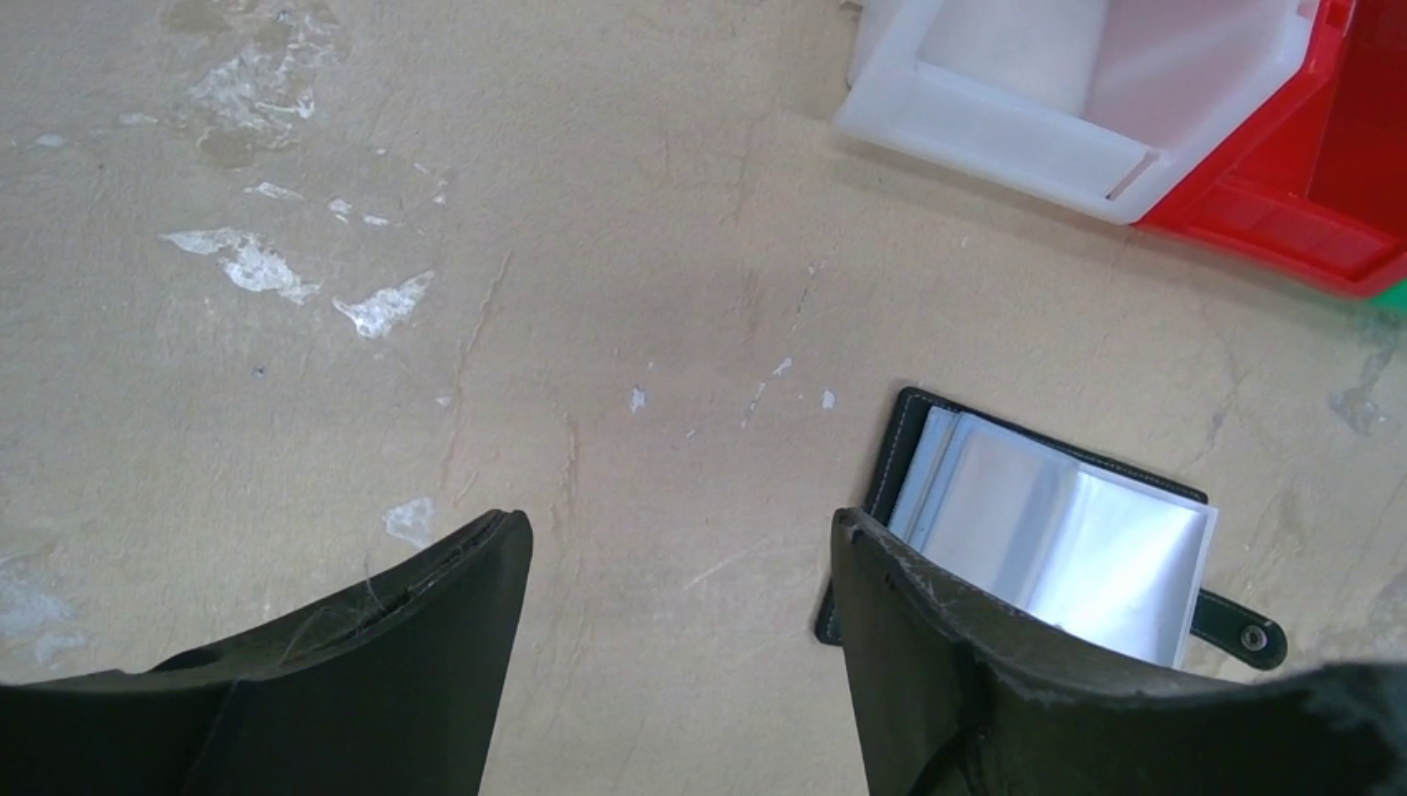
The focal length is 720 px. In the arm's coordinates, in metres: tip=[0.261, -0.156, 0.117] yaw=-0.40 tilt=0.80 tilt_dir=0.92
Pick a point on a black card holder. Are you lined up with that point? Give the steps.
Black card holder: at (1233, 629)
Spot straight below the gripper: (616, 456)
Error right in the picture ~ 0.263 m
Error up in the picture ~ -0.081 m
Picture right, in the arm's axes = (cos(yaw), sin(yaw)) = (cos(-0.40), sin(-0.40)) = (0.921, -0.389)
Picture up, in the arm's axes = (-sin(yaw), cos(yaw)) = (0.389, 0.921)
Move = error right * picture right + error up * picture up = 0.263 * (0.921, -0.389) + (-0.081) * (0.389, 0.921) = (0.211, -0.177) m
New position = tip + move = (0.261, -0.156) + (0.211, -0.177) = (0.472, -0.333) m
Length of the move = sqrt(0.211**2 + (-0.177)**2) = 0.275 m
Lined up (within 0.02 m)? 0.275 >= 0.02, so no
